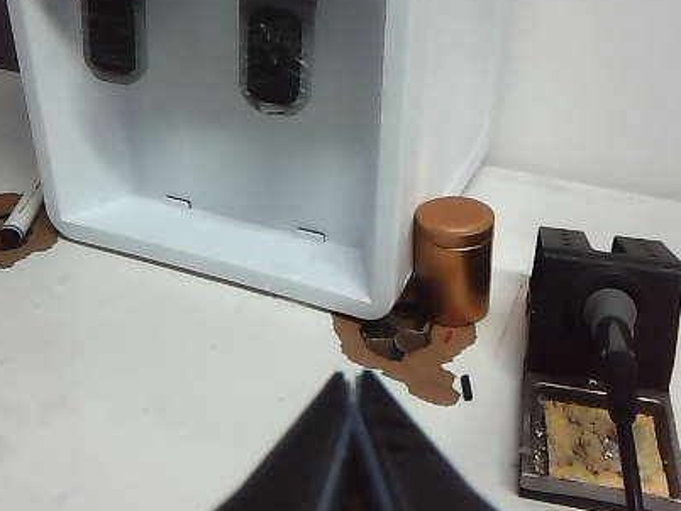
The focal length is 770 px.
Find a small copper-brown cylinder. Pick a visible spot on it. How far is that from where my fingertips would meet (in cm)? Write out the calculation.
Where the fingertips would meet: pixel (266, 489), depth ≈ 9.6 cm
Small copper-brown cylinder: pixel (454, 225), depth ≈ 43.8 cm
Ahead = object depth - fingertip depth = 43.8 - 9.6 = 34.2 cm
Right of the fingertips ≈ 7.5 cm
Down from the fingertips ≈ -1.6 cm
Total distance = √(ahead² + right² + down²) = √(34.2² + 7.5² + (-1.6)²) = 35.0 cm
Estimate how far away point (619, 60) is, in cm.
57.8
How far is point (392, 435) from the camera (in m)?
0.08
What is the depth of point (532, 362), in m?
0.41
